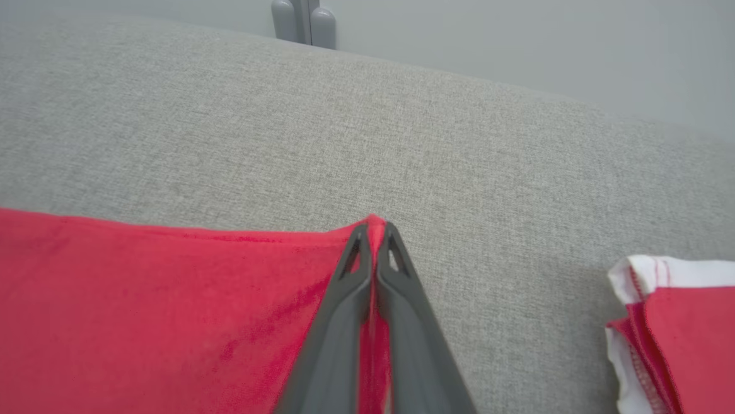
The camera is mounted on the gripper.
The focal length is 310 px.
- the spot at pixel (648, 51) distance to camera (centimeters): 43.3
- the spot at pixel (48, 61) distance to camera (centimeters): 20.4
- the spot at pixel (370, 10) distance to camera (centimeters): 47.3
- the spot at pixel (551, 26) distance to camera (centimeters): 43.6
